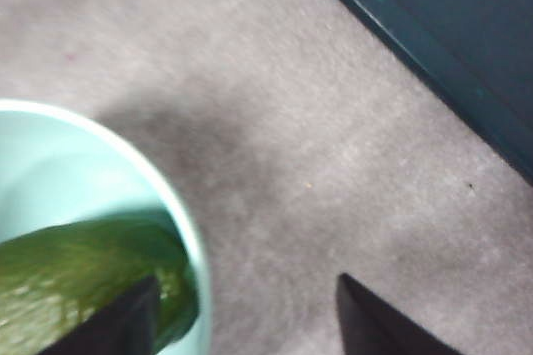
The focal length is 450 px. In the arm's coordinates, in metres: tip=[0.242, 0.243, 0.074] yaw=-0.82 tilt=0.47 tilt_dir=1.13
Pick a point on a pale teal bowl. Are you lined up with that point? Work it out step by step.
Pale teal bowl: at (11, 168)
Where the gripper would land: (270, 267)
Error right in the image ≈ -0.093 m
Error up in the image ≈ 0.036 m
Image right, in the arm's axes = (cos(yaw), sin(yaw)) = (cos(-0.82), sin(-0.82)) = (0.682, -0.731)
Image up, in the arm's axes = (-sin(yaw), cos(yaw)) = (0.731, 0.682)
Move = error right × image right + error up × image up = -0.093 × (0.682, -0.731) + 0.036 × (0.731, 0.682) = (-0.037, 0.093) m
New position = tip + move = (0.242, 0.243) + (-0.037, 0.093) = (0.205, 0.336) m
Distance to move = √((-0.037)² + 0.093²) = 0.100 m
Lined up (within 0.02 m)? 0.100 ≥ 0.02, so no
